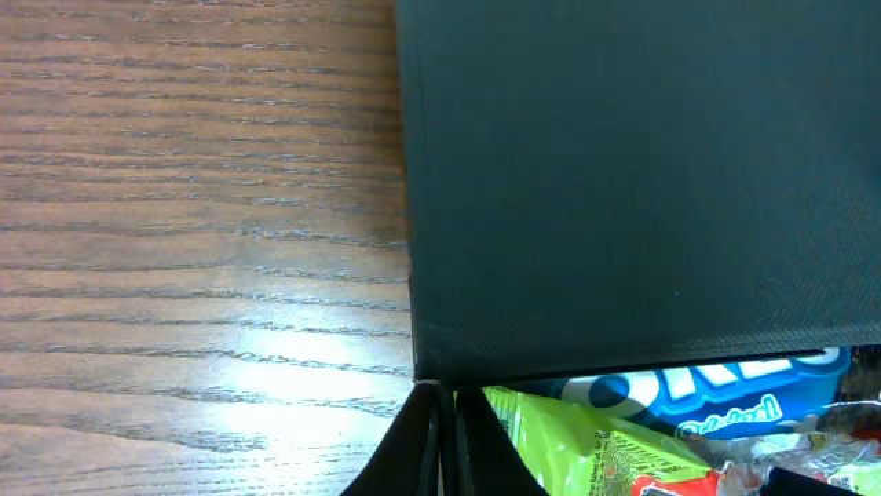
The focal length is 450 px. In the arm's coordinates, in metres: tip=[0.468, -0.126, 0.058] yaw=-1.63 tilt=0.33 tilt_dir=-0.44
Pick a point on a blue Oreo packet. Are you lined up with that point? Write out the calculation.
Blue Oreo packet: at (745, 398)
Spot straight below the gripper: (417, 314)
Error right in the picture ≈ 0.091 m
Error up in the picture ≈ -0.014 m
Picture right, in the arm's axes = (cos(yaw), sin(yaw)) = (cos(-1.63), sin(-1.63)) = (-0.059, -0.998)
Picture up, in the arm's axes = (-sin(yaw), cos(yaw)) = (0.998, -0.059)
Move = error right · picture right + error up · picture up = 0.091 · (-0.059, -0.998) + (-0.014) · (0.998, -0.059) = (-0.019, -0.090) m
Target = tip + move = (0.468, -0.126) + (-0.019, -0.090) = (0.449, -0.216) m
Distance to move = √((-0.019)² + (-0.090)²) = 0.092 m
Lined up (within 0.02 m)? 0.092 ≥ 0.02, so no
